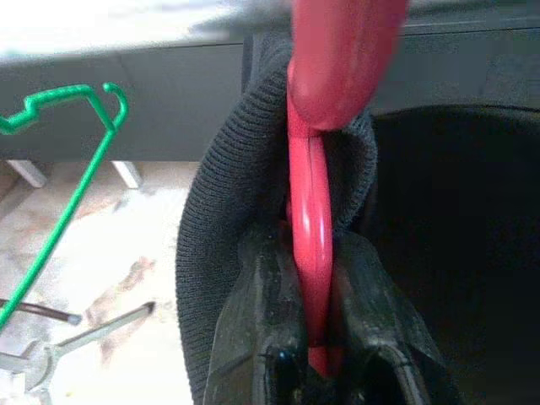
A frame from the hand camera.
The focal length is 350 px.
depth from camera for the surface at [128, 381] 31 in.
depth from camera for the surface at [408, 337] 2 in.
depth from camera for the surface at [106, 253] 41 in.
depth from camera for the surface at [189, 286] 4 in.
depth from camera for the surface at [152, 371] 32 in.
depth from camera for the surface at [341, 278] 3 in.
